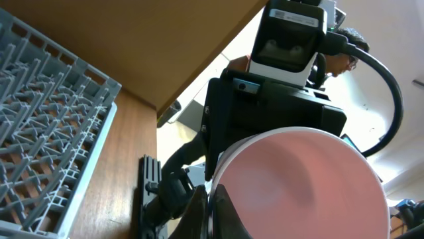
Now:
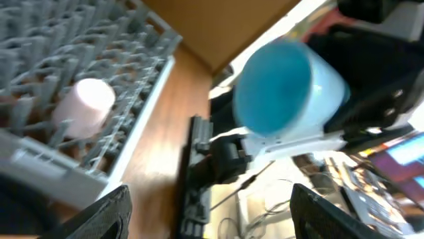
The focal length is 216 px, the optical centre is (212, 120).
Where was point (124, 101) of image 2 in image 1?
[67, 154]
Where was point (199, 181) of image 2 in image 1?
[153, 220]
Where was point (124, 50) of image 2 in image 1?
[64, 103]
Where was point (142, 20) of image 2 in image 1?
[81, 73]
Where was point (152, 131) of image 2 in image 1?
[100, 179]
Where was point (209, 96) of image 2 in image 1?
[157, 134]
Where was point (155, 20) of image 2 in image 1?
[94, 71]
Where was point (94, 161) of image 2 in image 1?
[38, 221]
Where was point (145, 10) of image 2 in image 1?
[83, 64]
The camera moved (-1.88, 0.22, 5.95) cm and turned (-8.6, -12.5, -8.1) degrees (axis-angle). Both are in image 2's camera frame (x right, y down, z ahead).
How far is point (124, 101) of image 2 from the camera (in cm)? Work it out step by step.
In image 1: (67, 154)
Lens distortion: small
Corrected for the turn = (67, 154) rotated by (8.6, 12.5, 8.1) degrees = (127, 104)
Shift in x = 127 - 124 = 3 px, too small to triangulate
Estimated depth: about 46.5 cm
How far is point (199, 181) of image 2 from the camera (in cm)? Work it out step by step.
In image 1: (153, 220)
Lens distortion: small
Corrected for the turn = (153, 220) rotated by (8.6, 12.5, 8.1) degrees = (193, 175)
Shift in x = 193 - 199 = -6 px, too small to triangulate
Estimated depth: about 47.6 cm
